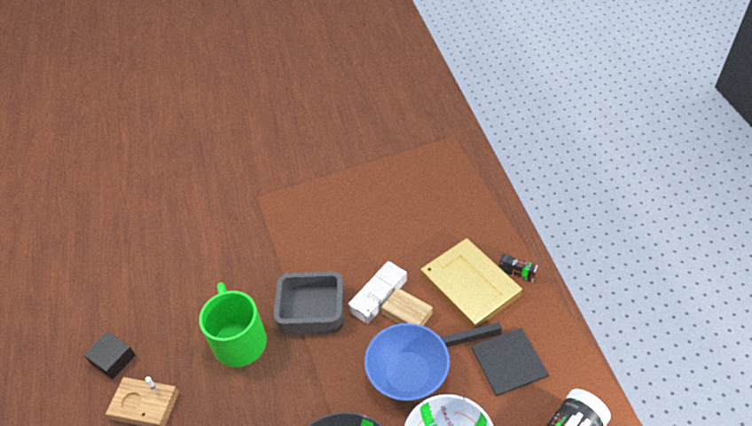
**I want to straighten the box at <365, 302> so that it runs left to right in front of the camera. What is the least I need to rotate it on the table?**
About 51°

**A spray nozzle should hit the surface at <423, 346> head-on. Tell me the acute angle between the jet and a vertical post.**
About 48°

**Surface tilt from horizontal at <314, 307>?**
About 0°

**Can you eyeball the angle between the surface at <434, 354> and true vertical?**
About 40°

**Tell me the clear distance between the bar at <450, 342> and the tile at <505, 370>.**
About 0.2 in

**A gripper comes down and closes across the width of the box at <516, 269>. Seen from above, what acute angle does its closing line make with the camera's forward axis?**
About 26°

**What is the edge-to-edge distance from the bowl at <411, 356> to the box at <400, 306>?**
About 0.5 in

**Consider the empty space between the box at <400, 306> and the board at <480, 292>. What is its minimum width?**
About 1.1 in

